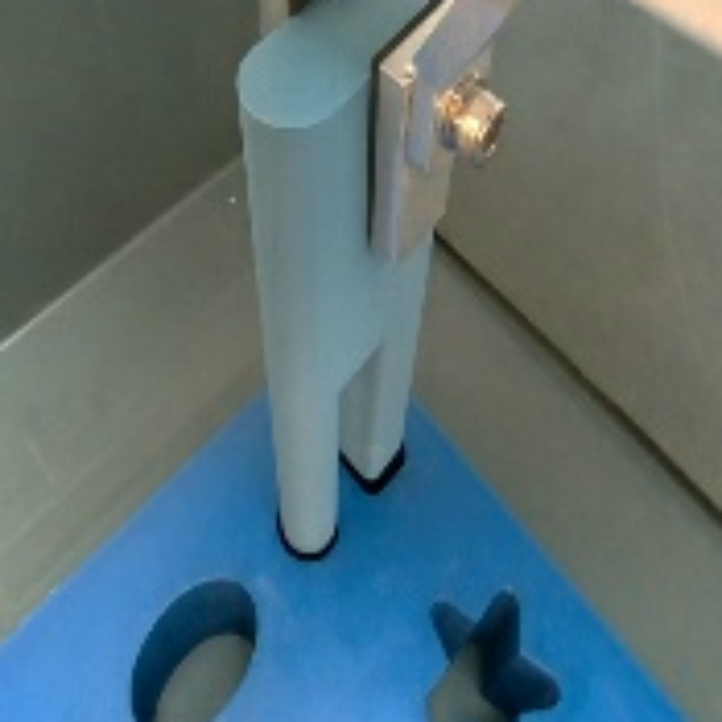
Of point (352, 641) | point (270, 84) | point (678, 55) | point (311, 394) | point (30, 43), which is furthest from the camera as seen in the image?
point (678, 55)

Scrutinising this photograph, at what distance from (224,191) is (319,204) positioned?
0.255 metres

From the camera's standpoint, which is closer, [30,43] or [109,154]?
[30,43]

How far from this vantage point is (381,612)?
227mm

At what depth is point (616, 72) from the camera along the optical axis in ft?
1.038

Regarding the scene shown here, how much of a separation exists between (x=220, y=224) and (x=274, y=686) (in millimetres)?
205

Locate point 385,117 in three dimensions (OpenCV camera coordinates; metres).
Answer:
(0.005, -0.035, 0.121)

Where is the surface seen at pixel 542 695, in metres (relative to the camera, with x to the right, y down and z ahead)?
(0.063, 0.087, 0.232)

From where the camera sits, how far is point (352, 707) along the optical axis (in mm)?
213

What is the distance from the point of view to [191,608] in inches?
9.11

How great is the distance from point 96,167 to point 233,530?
0.551 feet

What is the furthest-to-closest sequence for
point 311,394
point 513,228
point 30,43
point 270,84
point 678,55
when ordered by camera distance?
point 513,228
point 678,55
point 30,43
point 311,394
point 270,84

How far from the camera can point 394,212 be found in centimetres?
13.6

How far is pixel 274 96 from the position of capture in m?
0.116

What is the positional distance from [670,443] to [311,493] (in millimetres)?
198

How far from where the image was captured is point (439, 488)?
0.819 feet

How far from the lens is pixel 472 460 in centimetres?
31.4

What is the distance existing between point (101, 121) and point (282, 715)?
224mm

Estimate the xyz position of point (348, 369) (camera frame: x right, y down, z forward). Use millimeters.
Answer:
(-3, 2, 175)

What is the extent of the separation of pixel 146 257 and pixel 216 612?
161 mm

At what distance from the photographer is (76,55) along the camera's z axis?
0.284 metres

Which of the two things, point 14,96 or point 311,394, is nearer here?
point 311,394

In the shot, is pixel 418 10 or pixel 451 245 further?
pixel 451 245
